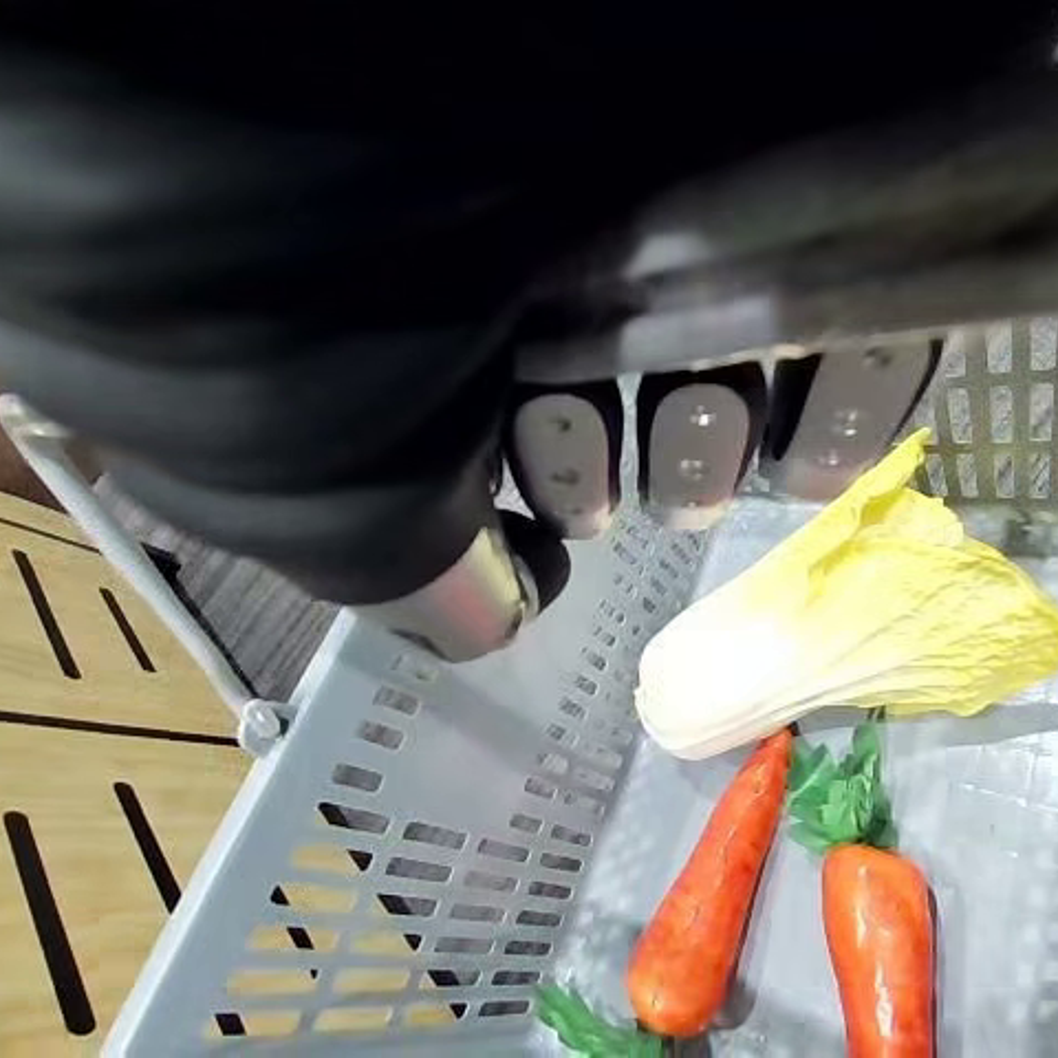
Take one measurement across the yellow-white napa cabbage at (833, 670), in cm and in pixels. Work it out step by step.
Real span ~ 13.6 cm
Edges: (734, 748), (992, 548)
Span in pixels = sqrt((992 - 734)**2 + (748 - 548)**2) = 326 px
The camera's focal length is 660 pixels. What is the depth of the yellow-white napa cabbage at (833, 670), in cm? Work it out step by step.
Distance = focal length * real span / span in pixels = 660 * 13.6 / 326 = 27.5 cm
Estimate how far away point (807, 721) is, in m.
0.304
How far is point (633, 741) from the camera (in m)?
0.356
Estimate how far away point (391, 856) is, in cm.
23.9
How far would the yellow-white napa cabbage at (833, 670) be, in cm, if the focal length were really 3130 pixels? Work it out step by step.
Distance = focal length * real span / span in pixels = 3130 * 13.6 / 326 = 130.6 cm
